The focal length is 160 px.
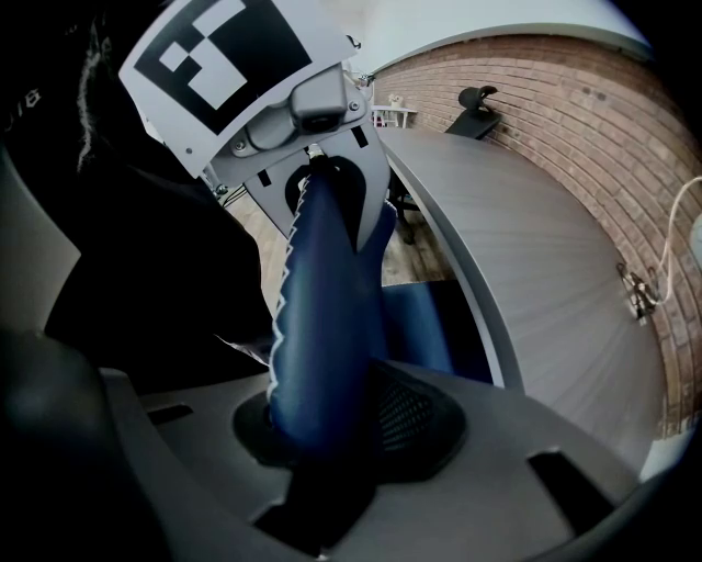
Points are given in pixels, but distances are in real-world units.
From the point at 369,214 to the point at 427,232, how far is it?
1.262 meters

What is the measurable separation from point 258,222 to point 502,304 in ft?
5.672

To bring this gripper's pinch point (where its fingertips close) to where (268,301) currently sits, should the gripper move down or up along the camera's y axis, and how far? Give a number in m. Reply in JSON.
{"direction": "down", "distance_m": 0.095}

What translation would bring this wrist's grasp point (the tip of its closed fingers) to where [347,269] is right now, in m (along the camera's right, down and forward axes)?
(0.005, -0.058, 0.001)

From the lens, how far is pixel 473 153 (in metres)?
0.359

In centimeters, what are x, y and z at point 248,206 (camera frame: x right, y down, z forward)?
(-113.5, -78.9, 159.6)

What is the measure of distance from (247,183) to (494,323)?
22.3 centimetres

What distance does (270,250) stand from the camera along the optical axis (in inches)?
46.80

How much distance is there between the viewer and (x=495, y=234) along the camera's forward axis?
0.160 m

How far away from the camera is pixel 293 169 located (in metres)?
0.091

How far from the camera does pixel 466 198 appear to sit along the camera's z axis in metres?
0.204

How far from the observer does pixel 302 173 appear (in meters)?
0.098

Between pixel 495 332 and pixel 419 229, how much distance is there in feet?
4.110

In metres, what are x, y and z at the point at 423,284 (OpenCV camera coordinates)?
(0.228, 0.023, 0.484)

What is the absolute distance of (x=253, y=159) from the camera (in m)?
0.080

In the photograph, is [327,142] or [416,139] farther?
[416,139]

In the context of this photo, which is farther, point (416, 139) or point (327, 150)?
point (416, 139)

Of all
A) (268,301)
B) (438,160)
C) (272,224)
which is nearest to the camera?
(438,160)

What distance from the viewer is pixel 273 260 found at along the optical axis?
3.718 ft

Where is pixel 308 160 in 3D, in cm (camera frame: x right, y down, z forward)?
(-2.6, -7.3, 9.0)

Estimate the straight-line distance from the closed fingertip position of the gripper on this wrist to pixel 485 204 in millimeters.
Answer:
281

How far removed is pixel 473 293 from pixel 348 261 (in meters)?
0.135

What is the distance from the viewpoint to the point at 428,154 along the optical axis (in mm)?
314

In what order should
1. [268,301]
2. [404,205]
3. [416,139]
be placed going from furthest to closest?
[404,205] > [268,301] > [416,139]

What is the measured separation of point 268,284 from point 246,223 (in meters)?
0.845

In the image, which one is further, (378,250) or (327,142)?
(378,250)

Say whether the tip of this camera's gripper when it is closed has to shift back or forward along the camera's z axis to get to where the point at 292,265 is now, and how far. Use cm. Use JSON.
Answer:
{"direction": "back", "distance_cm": 3.4}
